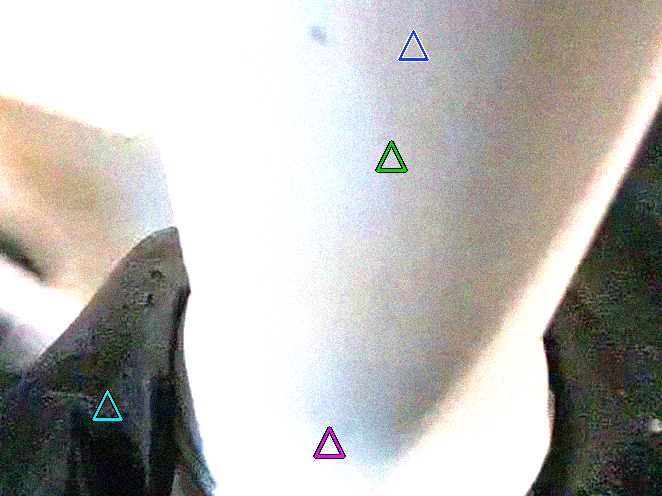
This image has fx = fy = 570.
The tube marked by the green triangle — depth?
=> 0.043 m.
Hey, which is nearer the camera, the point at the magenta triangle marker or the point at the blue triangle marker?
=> The point at the blue triangle marker.
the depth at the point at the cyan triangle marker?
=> 0.066 m.
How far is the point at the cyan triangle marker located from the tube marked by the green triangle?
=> 0.046 m.
